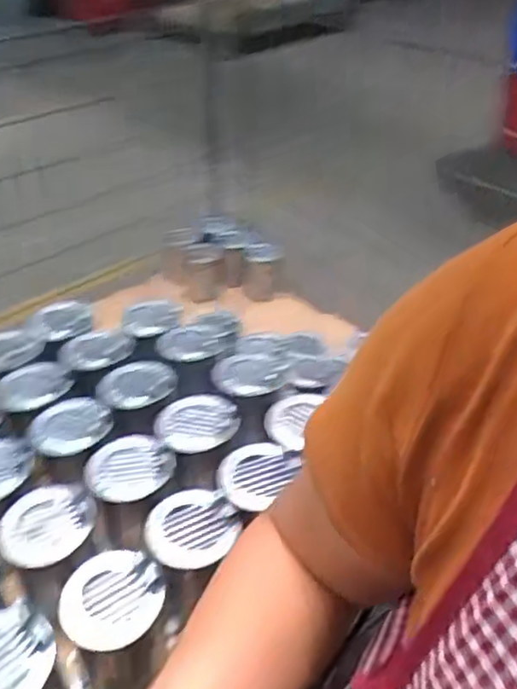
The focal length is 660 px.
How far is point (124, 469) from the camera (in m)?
0.710
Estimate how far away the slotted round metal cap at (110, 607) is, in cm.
59.6
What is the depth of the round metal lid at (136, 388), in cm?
82.9
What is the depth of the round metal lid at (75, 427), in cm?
76.3
